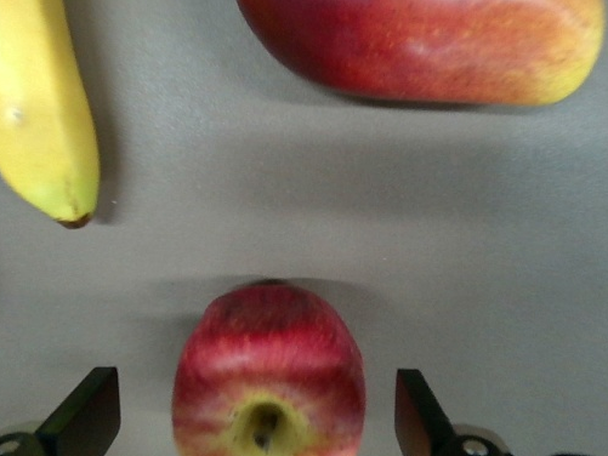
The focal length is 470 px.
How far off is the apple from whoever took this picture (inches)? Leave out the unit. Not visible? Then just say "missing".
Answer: 5.8
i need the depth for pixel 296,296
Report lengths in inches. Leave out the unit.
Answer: 6.7
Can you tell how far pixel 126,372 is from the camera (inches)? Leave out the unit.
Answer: 8.1
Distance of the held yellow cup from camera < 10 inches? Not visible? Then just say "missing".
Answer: missing
